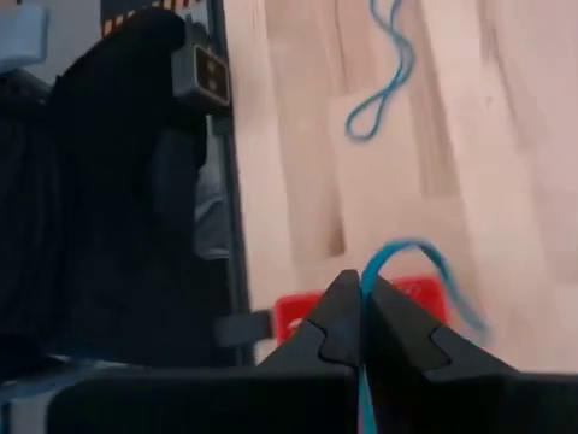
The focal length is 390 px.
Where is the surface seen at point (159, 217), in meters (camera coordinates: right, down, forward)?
(-0.240, 0.001, 0.760)

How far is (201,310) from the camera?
2.194 feet

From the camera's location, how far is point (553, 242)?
245mm

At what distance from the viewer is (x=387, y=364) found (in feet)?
0.26

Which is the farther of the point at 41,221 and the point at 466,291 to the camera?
the point at 41,221

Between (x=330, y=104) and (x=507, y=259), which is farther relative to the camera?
(x=330, y=104)

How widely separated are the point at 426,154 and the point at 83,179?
60.1 cm

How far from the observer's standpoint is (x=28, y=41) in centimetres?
61.4

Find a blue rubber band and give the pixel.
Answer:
(396,247)

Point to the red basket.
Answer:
(422, 295)

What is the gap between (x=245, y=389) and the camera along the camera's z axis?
0.115 feet

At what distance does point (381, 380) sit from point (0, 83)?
83.5cm

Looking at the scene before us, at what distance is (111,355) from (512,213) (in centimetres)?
61.9

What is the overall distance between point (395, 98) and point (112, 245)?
0.52 meters

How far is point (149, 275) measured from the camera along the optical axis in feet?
2.15

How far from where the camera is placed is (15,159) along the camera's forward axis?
0.65 metres

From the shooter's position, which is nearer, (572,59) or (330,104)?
(572,59)

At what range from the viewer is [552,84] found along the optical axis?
0.844 ft

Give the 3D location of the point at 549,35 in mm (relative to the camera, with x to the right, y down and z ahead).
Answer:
(187, -130, 262)

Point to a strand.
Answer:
[364,392]
